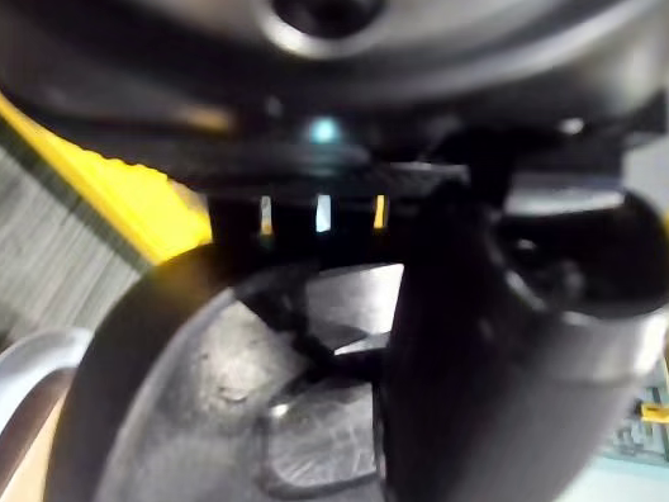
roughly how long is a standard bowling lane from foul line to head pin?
It's about 18.3 m, or 60 feet.
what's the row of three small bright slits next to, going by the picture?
The slits are just left of the top of the big dark tube-like part.
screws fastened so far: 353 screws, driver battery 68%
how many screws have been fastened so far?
353 screws
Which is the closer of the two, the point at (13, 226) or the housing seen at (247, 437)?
the housing seen at (247, 437)
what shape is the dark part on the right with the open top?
Roughly cylindrical, like a tube
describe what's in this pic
A blurry close-up of shiny black parts, with a bright yellow piece and a grey streaked surface behind them on the left.
